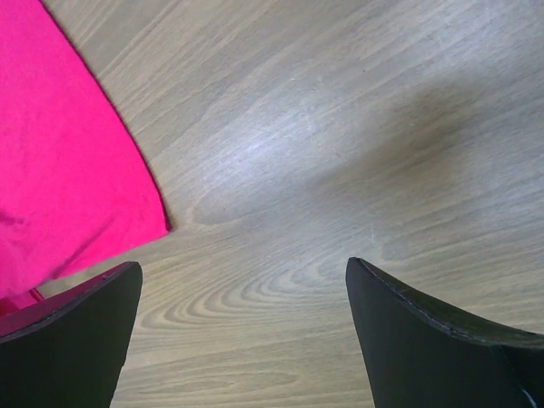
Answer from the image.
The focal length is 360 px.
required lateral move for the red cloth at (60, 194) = left
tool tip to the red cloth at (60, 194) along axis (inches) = 6
